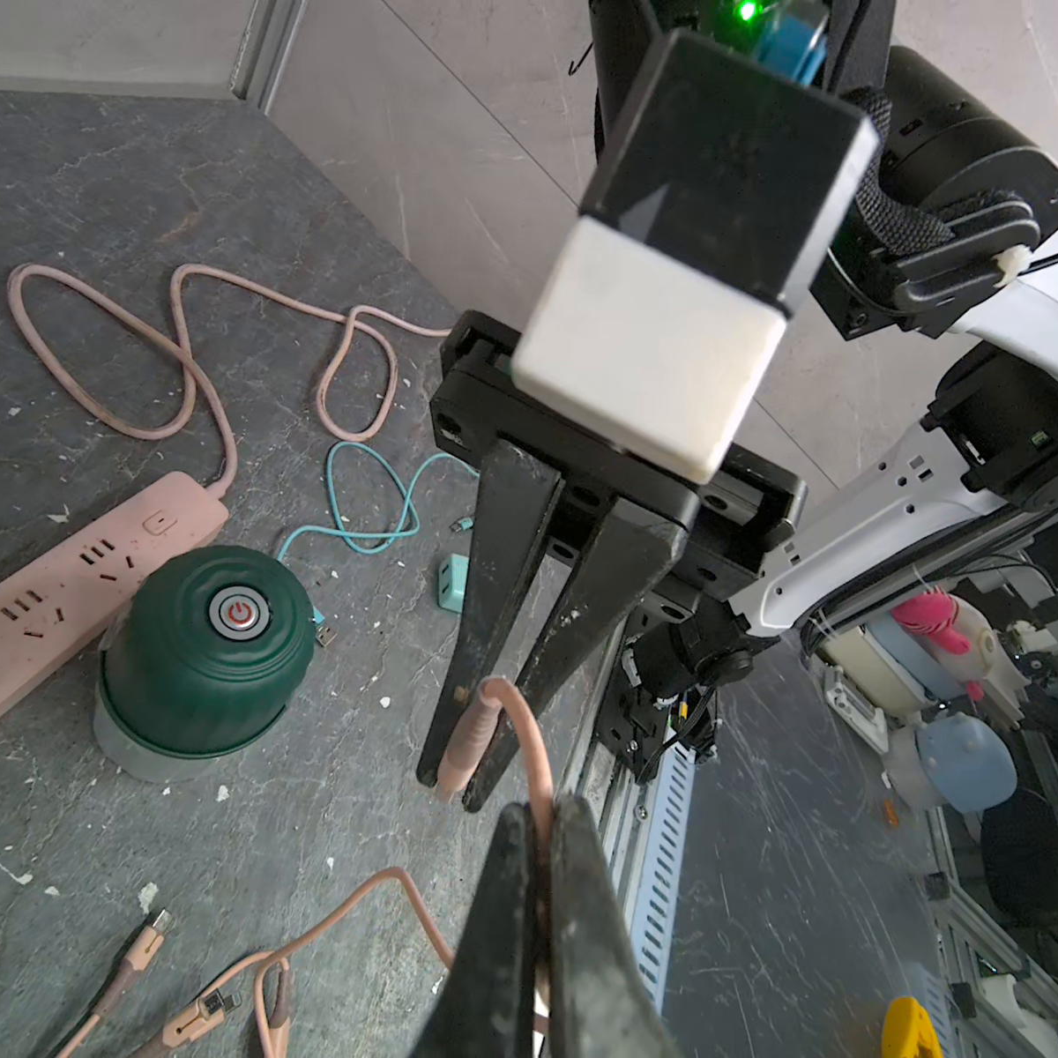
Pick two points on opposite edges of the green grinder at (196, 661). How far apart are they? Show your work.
Actual span ≈ 8.0 cm
Opposite edges: (125, 610), (276, 720)
Span in pixels = √((276 - 125)² + (720 - 610)²) = 187 px
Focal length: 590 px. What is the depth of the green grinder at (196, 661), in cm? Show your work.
Depth = focal length · actual span / span in pixels = 590 · 8.0 / 187 = 25.2 cm
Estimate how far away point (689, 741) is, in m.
0.59
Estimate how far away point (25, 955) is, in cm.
25.4
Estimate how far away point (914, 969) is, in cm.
62.1
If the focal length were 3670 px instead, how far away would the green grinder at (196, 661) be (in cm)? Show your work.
Depth = focal length · actual span / span in pixels = 3670 · 8.0 / 187 = 157.0 cm
